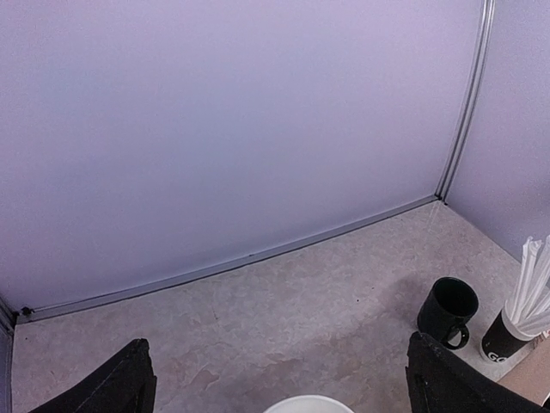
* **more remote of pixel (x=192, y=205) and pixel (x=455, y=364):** pixel (x=192, y=205)
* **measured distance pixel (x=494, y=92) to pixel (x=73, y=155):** 963 mm
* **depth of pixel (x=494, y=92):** 641 mm
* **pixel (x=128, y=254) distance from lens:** 492 mm
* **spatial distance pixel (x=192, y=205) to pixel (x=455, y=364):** 482 mm
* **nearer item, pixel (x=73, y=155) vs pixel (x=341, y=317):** pixel (x=73, y=155)
